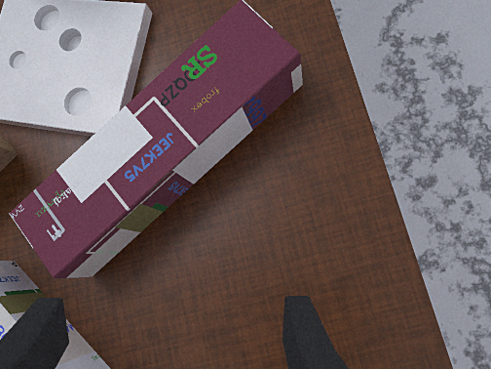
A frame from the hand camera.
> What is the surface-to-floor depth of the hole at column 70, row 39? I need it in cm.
0.9
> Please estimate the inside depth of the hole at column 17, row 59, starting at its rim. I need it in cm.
0.4
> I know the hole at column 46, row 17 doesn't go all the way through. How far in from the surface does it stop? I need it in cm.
0.7
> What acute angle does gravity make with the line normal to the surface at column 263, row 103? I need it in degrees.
90
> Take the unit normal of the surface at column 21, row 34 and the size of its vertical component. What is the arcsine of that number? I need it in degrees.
90
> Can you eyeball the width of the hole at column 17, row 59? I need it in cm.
1.4
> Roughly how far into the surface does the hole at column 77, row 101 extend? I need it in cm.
0.5
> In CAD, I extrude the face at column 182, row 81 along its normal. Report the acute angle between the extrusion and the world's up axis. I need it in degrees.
0
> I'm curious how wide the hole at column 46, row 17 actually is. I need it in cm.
2.0
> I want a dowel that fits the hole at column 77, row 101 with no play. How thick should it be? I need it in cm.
2.0
